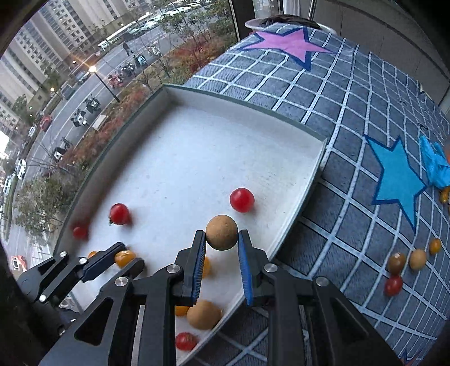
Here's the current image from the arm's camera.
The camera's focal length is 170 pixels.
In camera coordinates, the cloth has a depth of 16.2 cm.
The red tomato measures 2.1 cm across.
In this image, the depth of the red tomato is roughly 13.7 cm.
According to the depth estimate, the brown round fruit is 11.3 cm from the camera.
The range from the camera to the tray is 11.7 cm.
